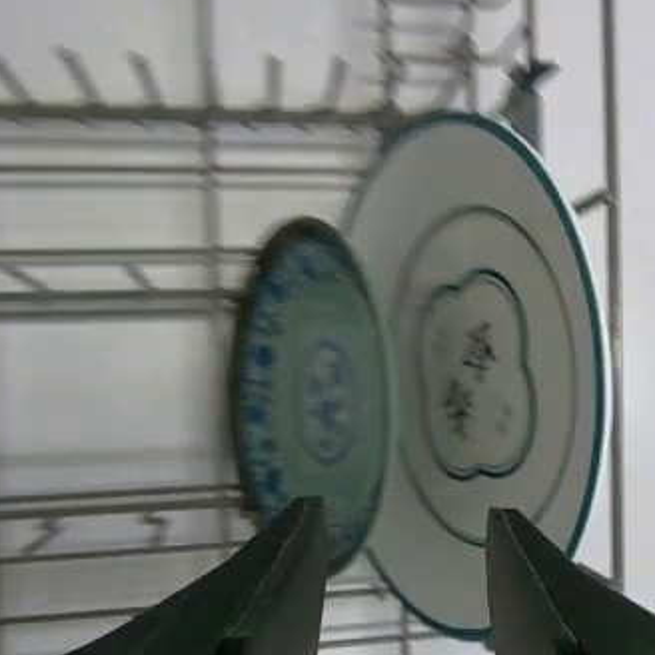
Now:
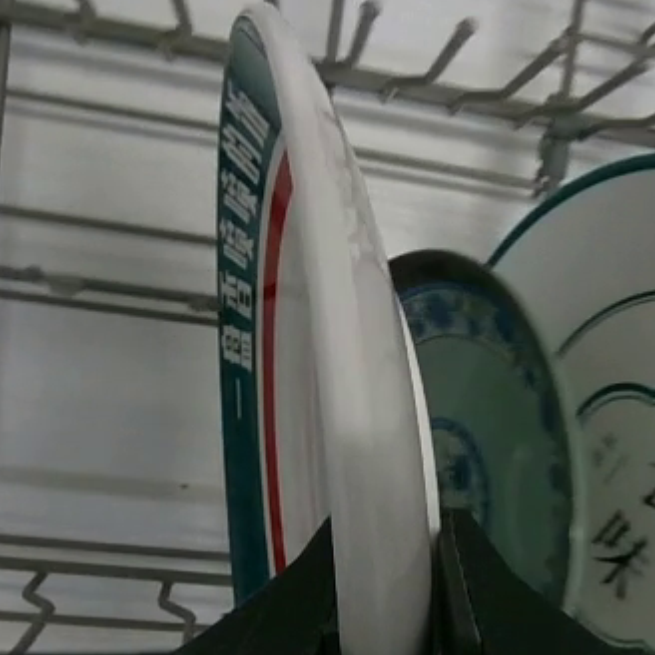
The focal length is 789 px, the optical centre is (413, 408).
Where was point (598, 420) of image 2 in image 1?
[434, 319]
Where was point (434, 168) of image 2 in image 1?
[306, 173]
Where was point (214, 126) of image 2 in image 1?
[134, 168]
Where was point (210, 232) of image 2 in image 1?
[138, 245]
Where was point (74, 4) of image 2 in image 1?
[14, 98]
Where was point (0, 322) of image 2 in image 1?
out of view
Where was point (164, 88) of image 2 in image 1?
[91, 146]
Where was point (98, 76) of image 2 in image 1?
[41, 145]
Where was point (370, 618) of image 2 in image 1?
moved
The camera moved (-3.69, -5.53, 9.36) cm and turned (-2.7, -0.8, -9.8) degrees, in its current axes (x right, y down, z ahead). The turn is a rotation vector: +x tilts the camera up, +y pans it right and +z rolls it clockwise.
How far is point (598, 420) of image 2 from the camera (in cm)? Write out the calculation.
In image 1: (434, 319)
Lens distortion: small
Without the rotation = (434, 319) rotated by (2.7, 0.8, 9.8) degrees = (463, 287)
Disparity in x = 463 - 598 = -135 px
Pixels from centre = 463 - 413 = 50 px
Depth = (focal length × move right - pixels from centre × move ahead) / disparity = (789 × (-3.69) - 50 × 9.36) / (-135) = (-2911.41 - 468) / (-135) = -3379.41 / (-135) = 25.0 cm
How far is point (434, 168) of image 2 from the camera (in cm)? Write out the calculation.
In image 1: (306, 173)
Lens distortion: small
Without the rotation = (306, 173) rotated by (2.7, 0.8, 9.8) degrees = (361, 118)
Disparity in x = 361 - 434 = -73 px
Pixels from centre = 361 - 413 = -52 px
Depth = (focal length × move right - pixels from centre × move ahead) / disparity = (789 × (-3.69) - (-52) × 9.36) / (-73) = (-2911.41 - (-486.72)) / (-73) = -2424.69 / (-73) = 33.2 cm
